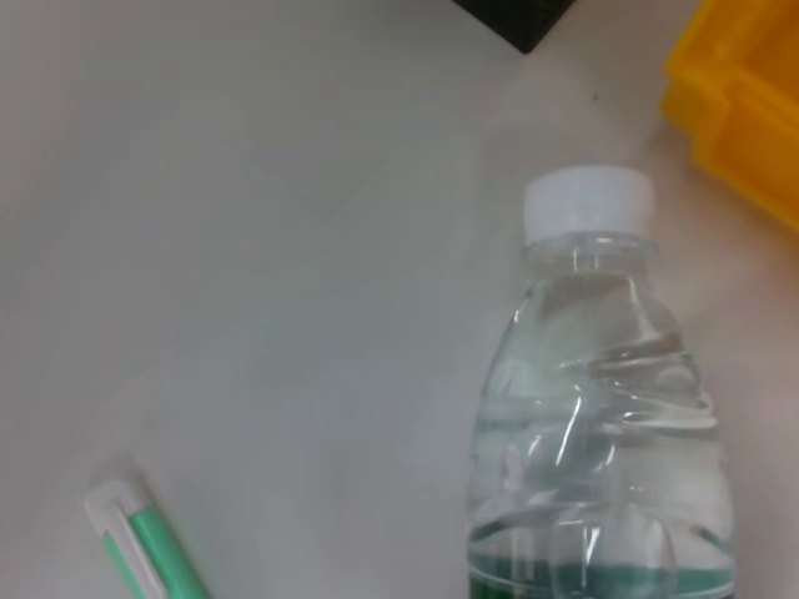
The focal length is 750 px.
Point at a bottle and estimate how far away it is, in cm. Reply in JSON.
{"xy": [556, 506], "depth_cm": 18.2}
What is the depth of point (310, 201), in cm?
23.0
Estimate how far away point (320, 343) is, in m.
0.22
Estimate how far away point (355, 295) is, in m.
0.22
